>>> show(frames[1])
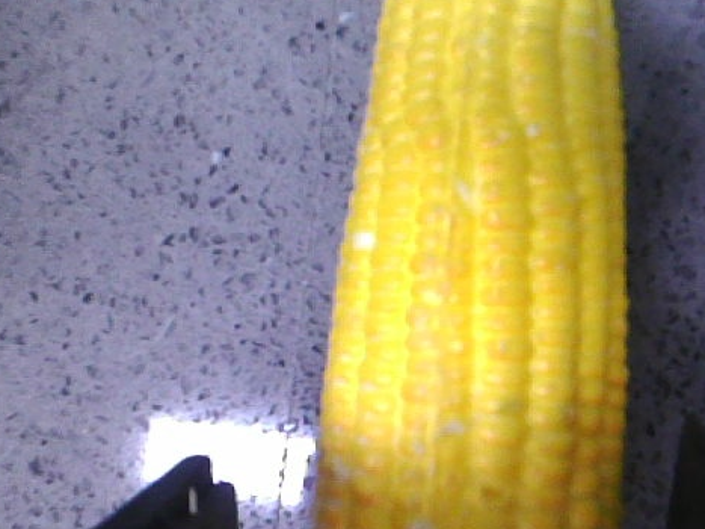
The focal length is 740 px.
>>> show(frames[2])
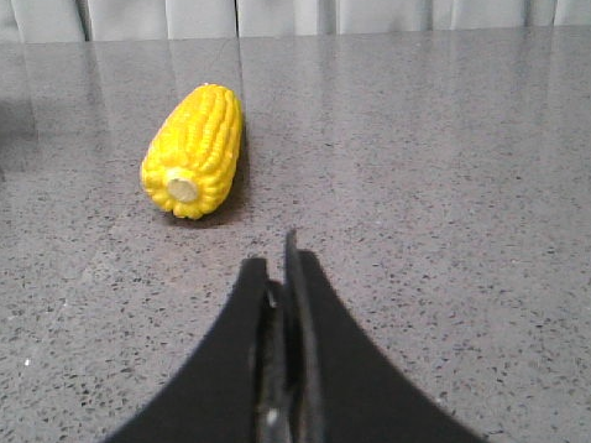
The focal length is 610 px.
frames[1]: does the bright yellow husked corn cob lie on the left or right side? Right.
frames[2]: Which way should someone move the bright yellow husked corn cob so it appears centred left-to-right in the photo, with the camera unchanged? Right.
